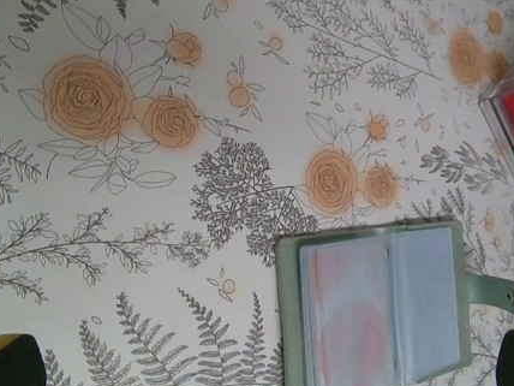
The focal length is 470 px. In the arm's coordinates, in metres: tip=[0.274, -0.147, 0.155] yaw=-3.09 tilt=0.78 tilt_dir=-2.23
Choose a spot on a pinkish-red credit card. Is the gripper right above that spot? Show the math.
Pinkish-red credit card: at (346, 314)
Where the gripper would land: (99, 290)
Offset right in the image ≈ 0.135 m
Offset up in the image ≈ -0.023 m
Image right, in the arm's axes = (cos(yaw), sin(yaw)) = (cos(-3.09), sin(-3.09)) = (-0.999, -0.052)
Image up, in the arm's axes = (-sin(yaw), cos(yaw)) = (0.052, -0.999)
Move = offset right × image right + offset up × image up = 0.135 × (-0.999, -0.052) + (-0.023) × (0.052, -0.999) = (-0.136, 0.016) m
Target = tip + move = (0.274, -0.147) + (-0.136, 0.016) = (0.138, -0.131) m
Length of the move = √((-0.136)² + 0.016²) = 0.137 m
Lined up (within 0.02 m)? 0.137 ≥ 0.02, so no
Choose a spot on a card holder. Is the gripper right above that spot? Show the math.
Card holder: at (294, 374)
Where the gripper would land: (99, 290)
Offset right in the image ≈ 0.104 m
Offset up in the image ≈ -0.053 m
Image right, in the arm's axes = (cos(yaw), sin(yaw)) = (cos(-3.09), sin(-3.09)) = (-0.999, -0.052)
Image up, in the arm's axes = (-sin(yaw), cos(yaw)) = (0.052, -0.999)
Move = offset right × image right + offset up × image up = 0.104 × (-0.999, -0.052) + (-0.053) × (0.052, -0.999) = (-0.107, 0.048) m
Target = tip + move = (0.274, -0.147) + (-0.107, 0.048) = (0.167, -0.099) m
Length of the move = √((-0.107)² + 0.048²) = 0.117 m
Lined up (within 0.02 m)? 0.117 ≥ 0.02, so no
